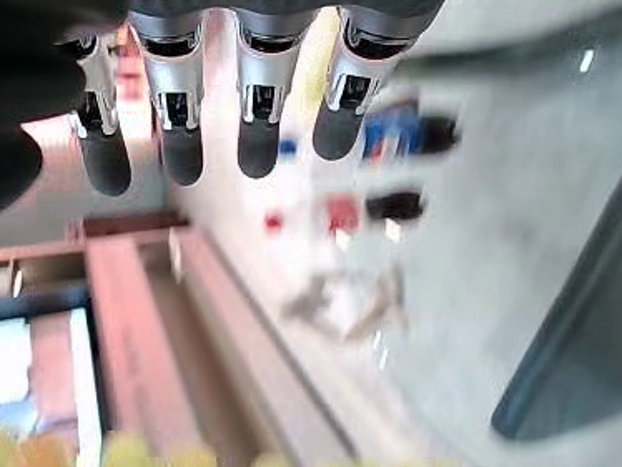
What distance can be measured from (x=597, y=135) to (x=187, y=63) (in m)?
0.539

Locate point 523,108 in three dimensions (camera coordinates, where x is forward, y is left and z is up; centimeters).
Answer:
(64.3, -22.4, 13.1)

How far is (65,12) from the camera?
0.057 m

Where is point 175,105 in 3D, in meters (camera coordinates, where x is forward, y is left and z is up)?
(0.169, 0.043, 0.040)

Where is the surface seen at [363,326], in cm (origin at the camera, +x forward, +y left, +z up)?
(75.5, -7.3, -13.2)

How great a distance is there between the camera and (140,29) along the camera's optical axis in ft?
0.383

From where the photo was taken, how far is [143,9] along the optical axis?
93 mm

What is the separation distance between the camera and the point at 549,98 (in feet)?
2.001

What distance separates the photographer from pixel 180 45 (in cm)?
12.8

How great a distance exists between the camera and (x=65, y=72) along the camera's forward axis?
6.2 centimetres

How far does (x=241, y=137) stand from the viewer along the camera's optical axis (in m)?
0.198

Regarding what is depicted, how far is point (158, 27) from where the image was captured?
11.2cm

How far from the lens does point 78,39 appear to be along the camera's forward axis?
6.7 centimetres
